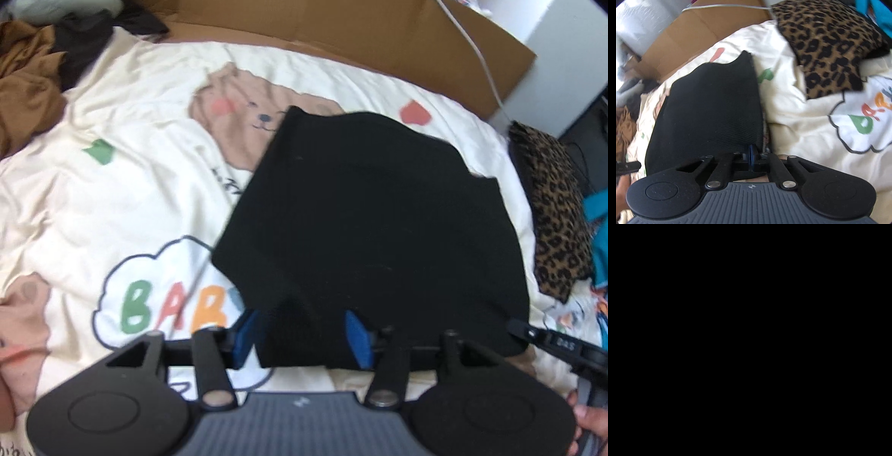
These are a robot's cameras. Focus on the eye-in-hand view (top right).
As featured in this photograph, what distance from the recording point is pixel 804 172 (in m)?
0.065

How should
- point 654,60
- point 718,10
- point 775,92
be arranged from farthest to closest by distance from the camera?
point 654,60, point 718,10, point 775,92

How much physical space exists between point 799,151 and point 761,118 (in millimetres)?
63

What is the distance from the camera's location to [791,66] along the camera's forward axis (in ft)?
0.645

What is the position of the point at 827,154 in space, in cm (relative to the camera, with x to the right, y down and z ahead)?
(8.8, 4.4, 12.7)

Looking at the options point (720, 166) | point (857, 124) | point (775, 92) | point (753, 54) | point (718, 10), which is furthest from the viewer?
point (718, 10)

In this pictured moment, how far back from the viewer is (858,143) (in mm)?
110

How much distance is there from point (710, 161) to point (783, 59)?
203 millimetres

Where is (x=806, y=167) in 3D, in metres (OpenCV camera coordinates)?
(0.035, 0.034, 0.075)

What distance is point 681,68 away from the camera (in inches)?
18.58

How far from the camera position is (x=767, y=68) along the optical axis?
0.232 metres

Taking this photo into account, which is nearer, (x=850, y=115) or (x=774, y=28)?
(x=850, y=115)

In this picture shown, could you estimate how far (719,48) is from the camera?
379 mm

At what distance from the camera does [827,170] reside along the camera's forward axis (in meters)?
0.063

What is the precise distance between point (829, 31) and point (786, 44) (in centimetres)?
9.2

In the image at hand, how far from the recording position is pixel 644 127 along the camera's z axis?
403mm

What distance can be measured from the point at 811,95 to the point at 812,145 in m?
0.068

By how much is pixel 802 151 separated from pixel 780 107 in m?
0.070

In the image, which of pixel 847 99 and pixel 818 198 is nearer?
pixel 818 198

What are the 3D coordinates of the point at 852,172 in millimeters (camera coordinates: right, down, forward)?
(114, 63, 102)

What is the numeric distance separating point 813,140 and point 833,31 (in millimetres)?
171

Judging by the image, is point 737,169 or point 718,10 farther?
point 718,10

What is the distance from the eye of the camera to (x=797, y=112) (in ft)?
0.539
